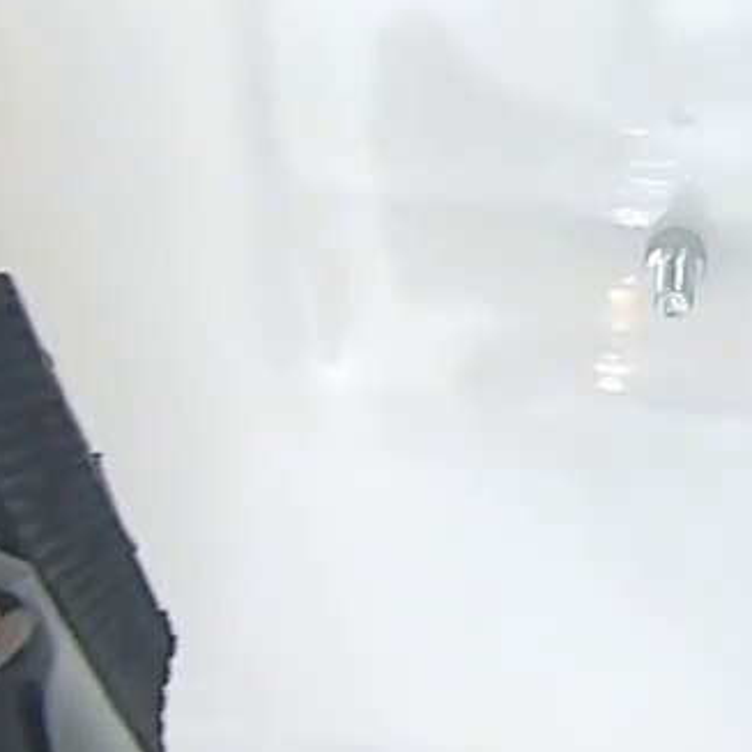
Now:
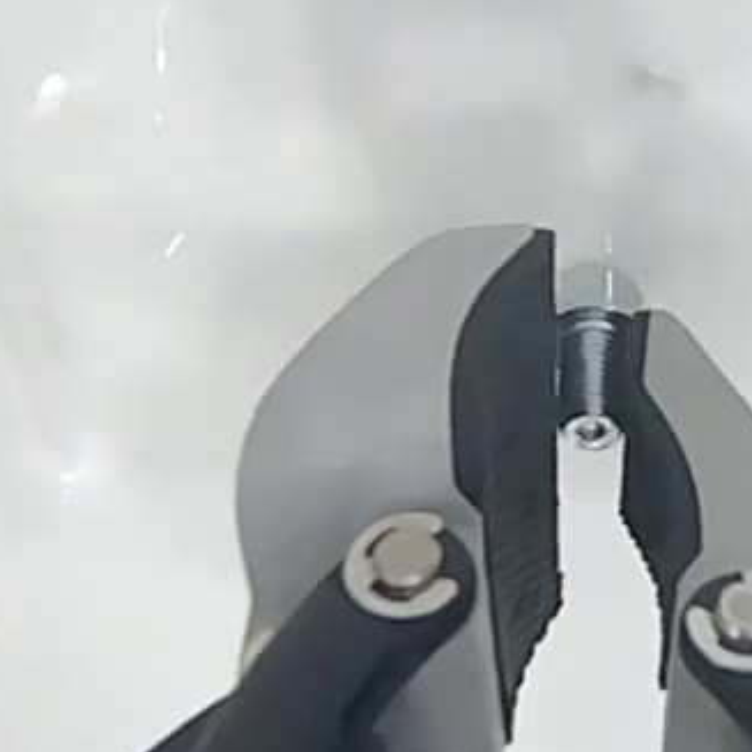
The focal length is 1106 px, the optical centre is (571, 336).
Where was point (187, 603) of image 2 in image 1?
[387, 485]
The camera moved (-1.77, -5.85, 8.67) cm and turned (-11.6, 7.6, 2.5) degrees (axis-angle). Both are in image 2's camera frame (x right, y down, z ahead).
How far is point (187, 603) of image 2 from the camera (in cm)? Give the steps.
Match in image 1: (387, 485)
Lens distortion: small
With the camera's turn undone = (387, 485) rotated by (11.6, -7.6, -2.5) degrees = (235, 272)
Disparity in y = 272 − 603 = -331 px
Pixels from centre = 272 − 336 = -64 px
Depth = (focal length × move down − pixels from centre × move ahead) ÷ disparity = (1106 × (-5.85) − (-64) × 8.67) ÷ (-331) = (-6470.1 − (-554.88)) ÷ (-331) = -5915.22 ÷ (-331) = 17.9 cm
